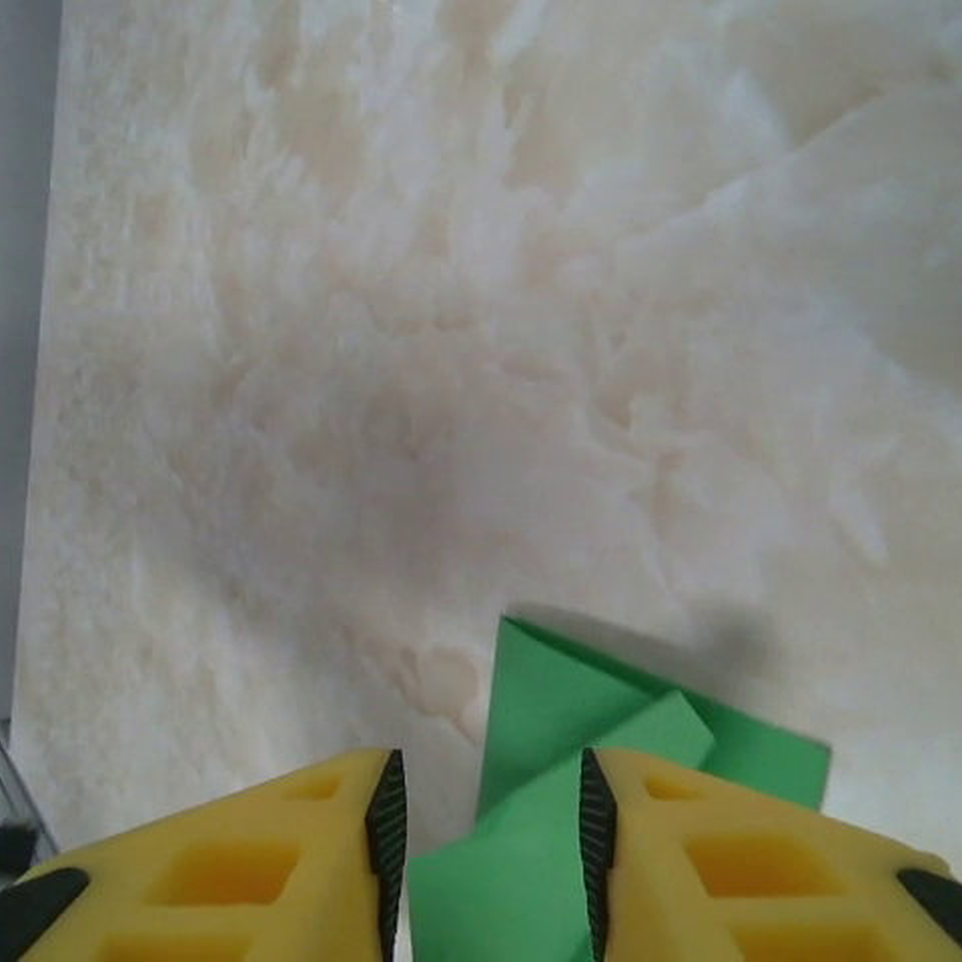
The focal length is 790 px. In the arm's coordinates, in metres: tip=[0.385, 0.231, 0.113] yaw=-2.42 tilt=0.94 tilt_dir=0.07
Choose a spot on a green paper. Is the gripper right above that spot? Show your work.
Green paper: at (496, 896)
Going straight down, the gripper lands at: (854, 680)
Offset right in the image ≈ -0.086 m
Offset up in the image ≈ -0.064 m
Image right, in the arm's axes = (cos(yaw), sin(yaw)) = (cos(-2.42), sin(-2.42)) = (-0.751, -0.661)
Image up, in the arm's axes = (-sin(yaw), cos(yaw)) = (0.661, -0.751)
Move = offset right × image right + offset up × image up = -0.086 × (-0.751, -0.661) + (-0.064) × (0.661, -0.751) = (0.022, 0.105) m
Target = tip + move = (0.385, 0.231) + (0.022, 0.105) = (0.407, 0.336) m
Distance to move = √(0.022² + 0.105²) = 0.107 m
Lined up (within 0.02 m)? 0.107 ≥ 0.02, so no
